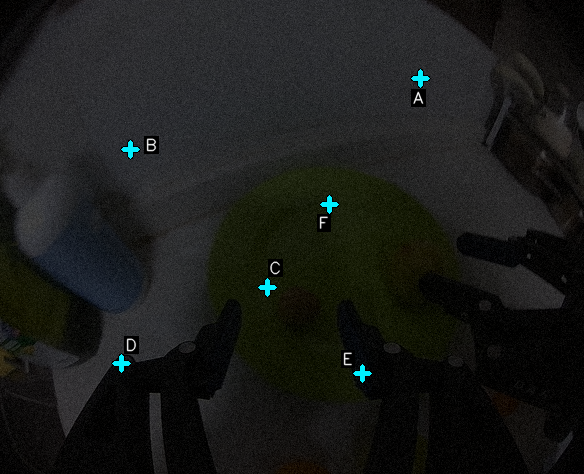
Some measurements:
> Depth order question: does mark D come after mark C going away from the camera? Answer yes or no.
No
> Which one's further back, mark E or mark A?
Mark A
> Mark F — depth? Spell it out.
Twenty-three centimetres
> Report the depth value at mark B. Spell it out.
Fourteen centimetres
